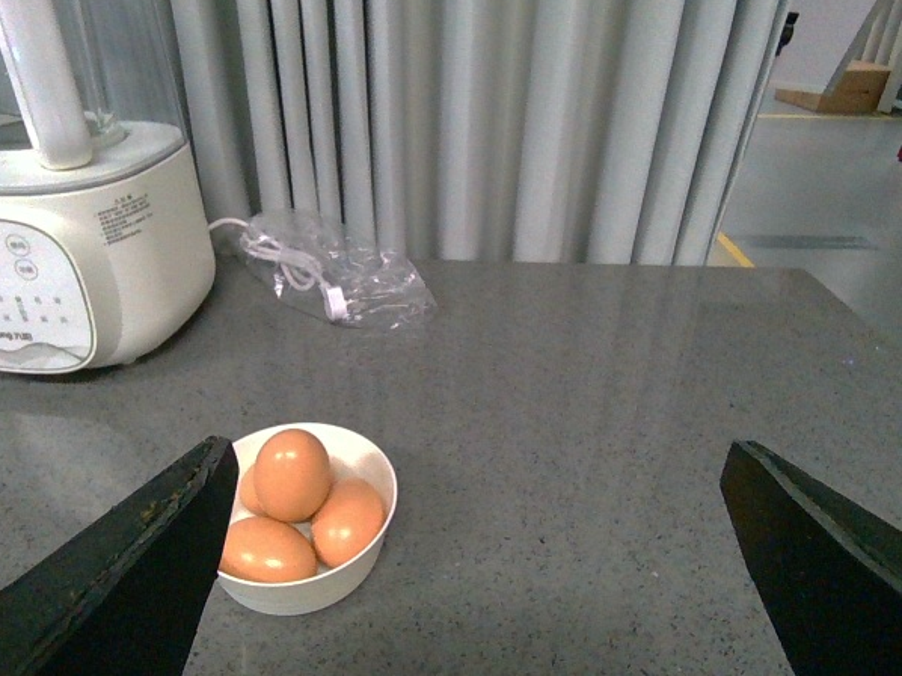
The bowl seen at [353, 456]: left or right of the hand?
Left
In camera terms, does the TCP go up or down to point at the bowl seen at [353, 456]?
Down
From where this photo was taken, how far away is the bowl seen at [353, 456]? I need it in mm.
Roughly 386 mm
